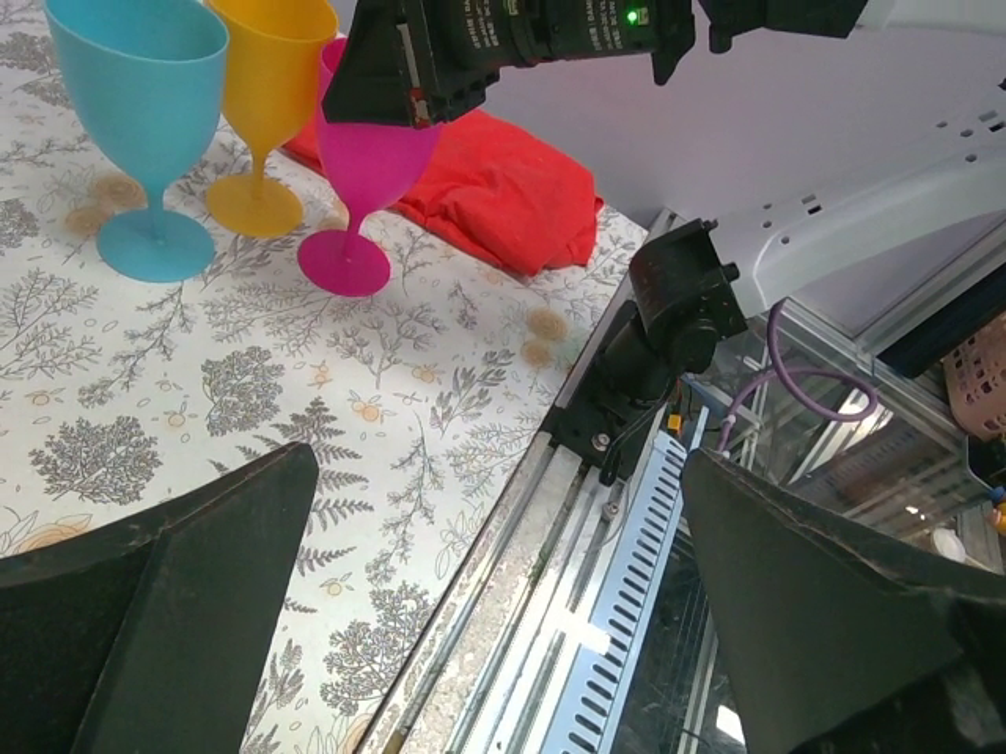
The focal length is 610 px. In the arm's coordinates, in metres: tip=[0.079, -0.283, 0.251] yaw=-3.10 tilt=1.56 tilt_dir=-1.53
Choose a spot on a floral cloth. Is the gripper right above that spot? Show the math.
Floral cloth: at (142, 391)
Where the gripper would land: (327, 687)
Error right in the image: about -0.145 m
Error up in the image: about 0.156 m
Image right, in the arm's axes = (cos(yaw), sin(yaw)) = (cos(-3.10), sin(-3.10)) = (-0.999, -0.042)
Image up, in the arm's axes = (-sin(yaw), cos(yaw)) = (0.042, -0.999)
Move = error right * image right + error up * image up = -0.145 * (-0.999, -0.042) + 0.156 * (0.042, -0.999) = (0.151, -0.150) m
Target = tip + move = (0.079, -0.283) + (0.151, -0.150) = (0.230, -0.433) m
Distance to move = sqrt(0.151^2 + (-0.150)^2) = 0.213 m
Lined up (within 0.02 m)? 0.213 >= 0.02, so no
